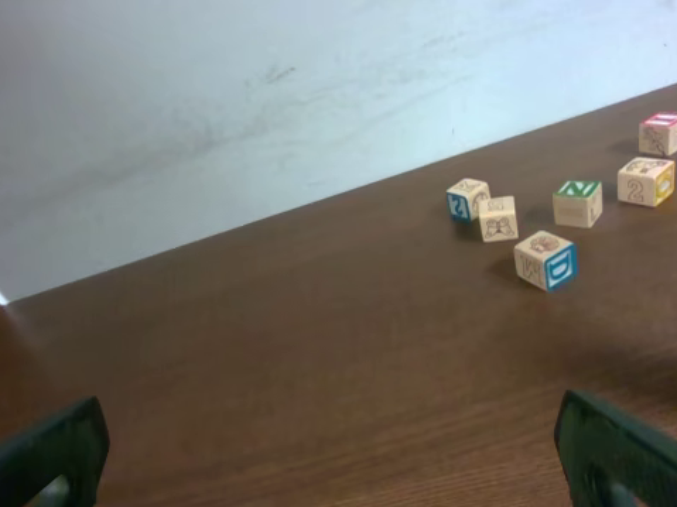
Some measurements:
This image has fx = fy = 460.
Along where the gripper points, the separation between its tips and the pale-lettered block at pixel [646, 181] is 294 mm.
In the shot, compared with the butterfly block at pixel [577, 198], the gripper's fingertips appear lower.
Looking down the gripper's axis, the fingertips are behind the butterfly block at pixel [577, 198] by 293 mm.
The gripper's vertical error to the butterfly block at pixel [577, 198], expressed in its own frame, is 53 mm down.
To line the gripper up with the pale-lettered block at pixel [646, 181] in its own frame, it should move 257 mm to the right and 38 mm down.
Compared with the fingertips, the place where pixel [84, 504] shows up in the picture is lower.
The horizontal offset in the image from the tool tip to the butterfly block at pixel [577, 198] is 202 mm to the right.
